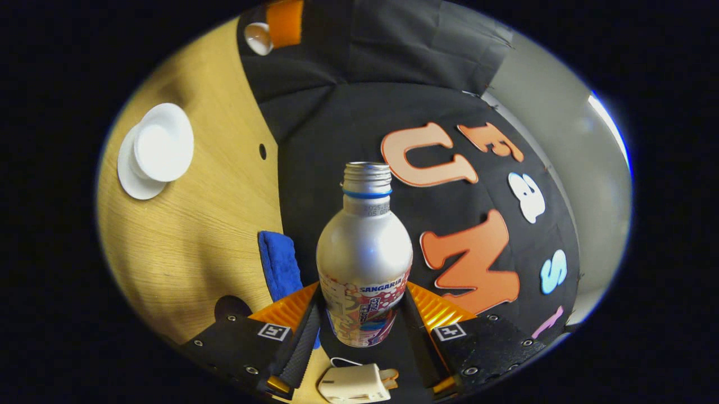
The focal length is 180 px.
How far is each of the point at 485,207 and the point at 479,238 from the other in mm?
135

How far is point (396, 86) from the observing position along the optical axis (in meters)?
0.676

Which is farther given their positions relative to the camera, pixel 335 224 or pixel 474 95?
pixel 474 95

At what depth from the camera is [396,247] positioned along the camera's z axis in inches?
3.74

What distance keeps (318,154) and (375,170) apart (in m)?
0.533

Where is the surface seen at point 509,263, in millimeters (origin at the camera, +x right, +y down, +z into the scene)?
(514, 223, 435)

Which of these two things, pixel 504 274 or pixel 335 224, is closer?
pixel 335 224

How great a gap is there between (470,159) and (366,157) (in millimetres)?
433

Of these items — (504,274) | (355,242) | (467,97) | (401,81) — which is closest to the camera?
(355,242)

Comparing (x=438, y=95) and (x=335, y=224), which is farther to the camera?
(x=438, y=95)

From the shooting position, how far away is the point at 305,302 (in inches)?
4.14

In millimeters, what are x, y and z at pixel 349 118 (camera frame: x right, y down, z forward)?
(-45, -383, 607)

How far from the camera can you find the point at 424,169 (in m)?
0.565

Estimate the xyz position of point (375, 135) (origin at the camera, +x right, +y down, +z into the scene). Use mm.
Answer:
(52, -292, 602)

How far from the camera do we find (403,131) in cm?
62.5

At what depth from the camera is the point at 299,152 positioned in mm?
569

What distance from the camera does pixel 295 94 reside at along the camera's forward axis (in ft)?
1.816

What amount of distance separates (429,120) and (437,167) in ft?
1.015

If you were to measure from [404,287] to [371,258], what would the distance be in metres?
0.045

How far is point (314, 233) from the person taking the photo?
50.0cm

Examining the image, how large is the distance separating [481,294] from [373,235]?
55.5 centimetres

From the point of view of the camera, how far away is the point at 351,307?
0.320ft

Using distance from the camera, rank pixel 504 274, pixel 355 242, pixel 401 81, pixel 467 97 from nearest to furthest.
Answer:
pixel 355 242 < pixel 504 274 < pixel 401 81 < pixel 467 97
